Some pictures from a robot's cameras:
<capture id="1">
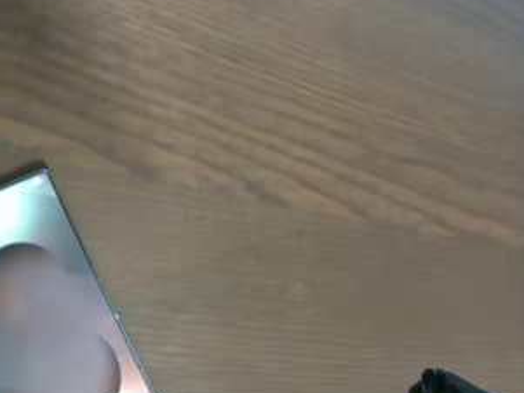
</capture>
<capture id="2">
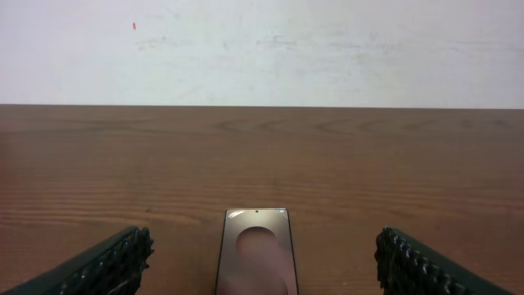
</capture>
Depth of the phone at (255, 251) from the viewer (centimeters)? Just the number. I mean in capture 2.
28.7
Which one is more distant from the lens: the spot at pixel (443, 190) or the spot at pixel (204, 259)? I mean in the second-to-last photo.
spot at pixel (443, 190)
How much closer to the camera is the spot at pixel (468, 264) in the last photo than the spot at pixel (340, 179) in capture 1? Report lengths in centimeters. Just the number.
14.5
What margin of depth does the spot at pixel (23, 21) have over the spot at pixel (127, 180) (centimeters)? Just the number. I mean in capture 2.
11.7
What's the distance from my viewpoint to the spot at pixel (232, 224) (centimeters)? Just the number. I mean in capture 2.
31.5
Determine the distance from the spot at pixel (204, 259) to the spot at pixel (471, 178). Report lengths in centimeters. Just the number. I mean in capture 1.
27.5
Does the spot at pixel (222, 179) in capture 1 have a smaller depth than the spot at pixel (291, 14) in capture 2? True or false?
true
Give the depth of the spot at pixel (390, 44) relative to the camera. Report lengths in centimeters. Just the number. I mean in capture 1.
48.3
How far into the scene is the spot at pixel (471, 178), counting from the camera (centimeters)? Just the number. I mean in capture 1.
51.8
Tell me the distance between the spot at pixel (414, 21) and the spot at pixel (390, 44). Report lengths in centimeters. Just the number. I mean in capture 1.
4.1
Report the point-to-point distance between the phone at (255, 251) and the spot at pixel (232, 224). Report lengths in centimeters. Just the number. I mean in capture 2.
4.5
